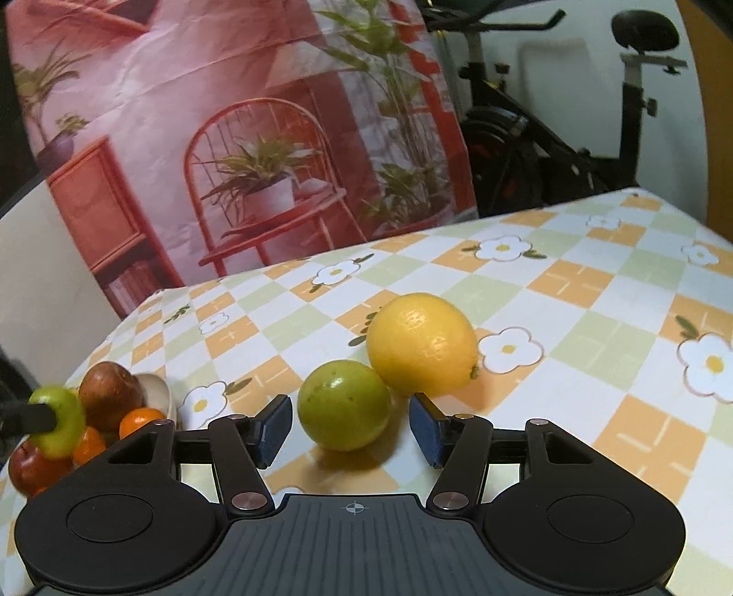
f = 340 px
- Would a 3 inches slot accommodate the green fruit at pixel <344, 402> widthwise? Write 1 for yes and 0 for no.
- 1
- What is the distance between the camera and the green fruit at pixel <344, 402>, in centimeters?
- Around 15.5 centimeters
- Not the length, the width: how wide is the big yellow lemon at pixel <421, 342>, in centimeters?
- Around 5.5 centimeters
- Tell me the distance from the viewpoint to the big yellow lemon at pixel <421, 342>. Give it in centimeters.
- Around 16.1 centimeters
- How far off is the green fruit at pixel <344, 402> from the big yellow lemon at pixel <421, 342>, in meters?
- Around 0.046 meters
